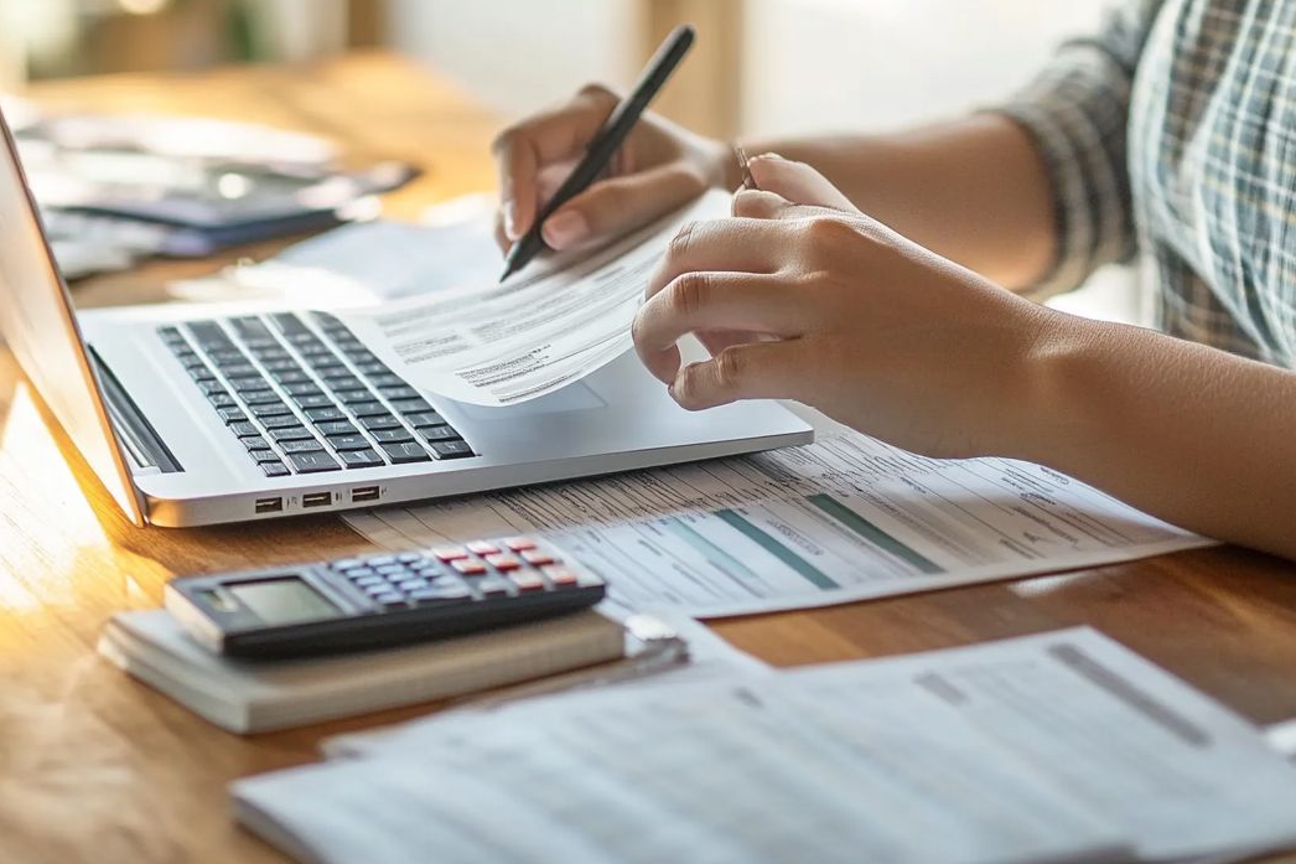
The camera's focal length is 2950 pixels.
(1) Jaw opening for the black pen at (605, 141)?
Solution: Roughly 1.0 centimetres.
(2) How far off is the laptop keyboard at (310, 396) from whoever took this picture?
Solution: Roughly 104.7 centimetres.
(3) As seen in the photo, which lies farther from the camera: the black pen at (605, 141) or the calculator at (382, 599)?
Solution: The black pen.
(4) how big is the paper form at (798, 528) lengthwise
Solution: Roughly 27.6 centimetres.
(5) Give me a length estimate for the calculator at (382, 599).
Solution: Roughly 12.5 centimetres.
